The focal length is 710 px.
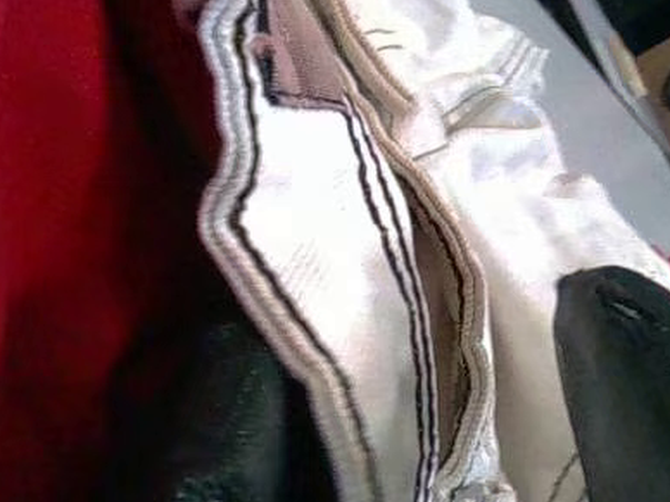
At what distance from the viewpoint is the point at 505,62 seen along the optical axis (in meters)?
0.302

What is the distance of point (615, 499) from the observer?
77 millimetres

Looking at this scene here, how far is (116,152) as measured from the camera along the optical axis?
0.281 feet

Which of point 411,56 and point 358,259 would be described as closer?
point 358,259

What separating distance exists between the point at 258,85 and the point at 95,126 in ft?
0.069

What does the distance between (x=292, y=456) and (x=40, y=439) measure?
0.089 ft

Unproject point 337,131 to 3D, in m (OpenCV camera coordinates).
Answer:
(0.000, -0.015, 0.088)

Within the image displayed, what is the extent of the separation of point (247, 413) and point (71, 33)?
0.163 feet

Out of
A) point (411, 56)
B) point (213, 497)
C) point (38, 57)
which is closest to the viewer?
point (213, 497)

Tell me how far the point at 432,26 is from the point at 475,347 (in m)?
0.193

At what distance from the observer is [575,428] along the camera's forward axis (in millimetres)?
90

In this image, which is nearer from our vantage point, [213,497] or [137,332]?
[213,497]

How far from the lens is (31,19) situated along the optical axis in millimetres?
79

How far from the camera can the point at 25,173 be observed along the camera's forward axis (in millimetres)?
78

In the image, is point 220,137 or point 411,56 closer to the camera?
point 220,137

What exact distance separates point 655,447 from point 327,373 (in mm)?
34

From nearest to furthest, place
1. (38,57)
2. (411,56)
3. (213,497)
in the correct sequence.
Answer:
(213,497), (38,57), (411,56)

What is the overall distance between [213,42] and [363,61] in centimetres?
14.3

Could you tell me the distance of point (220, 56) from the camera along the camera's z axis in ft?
0.245

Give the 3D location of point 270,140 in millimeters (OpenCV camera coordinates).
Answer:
(-7, -12, 74)

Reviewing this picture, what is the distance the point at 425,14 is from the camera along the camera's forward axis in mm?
273

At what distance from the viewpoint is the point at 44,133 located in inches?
3.12

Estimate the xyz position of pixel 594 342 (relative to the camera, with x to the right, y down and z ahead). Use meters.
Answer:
(0.031, 0.011, 0.081)
